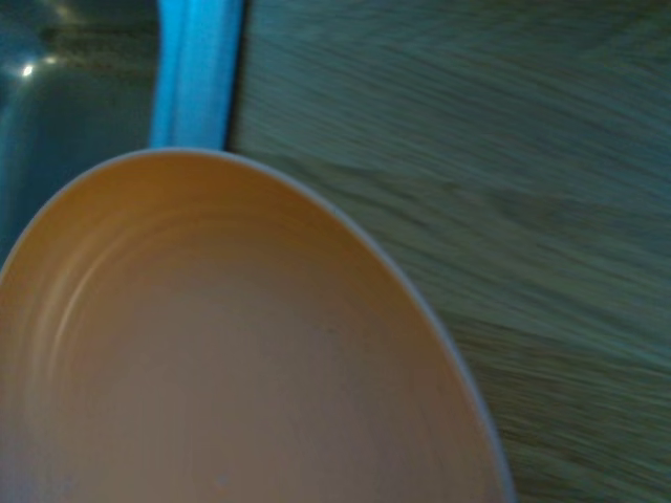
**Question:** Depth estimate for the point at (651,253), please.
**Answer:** Roughly 22.1cm.

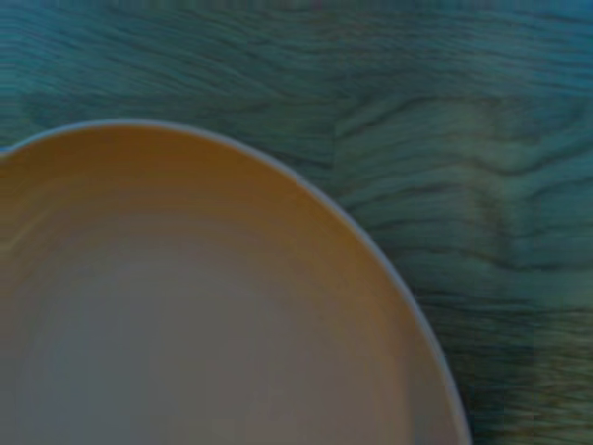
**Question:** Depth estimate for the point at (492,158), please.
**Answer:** Roughly 15.0cm.

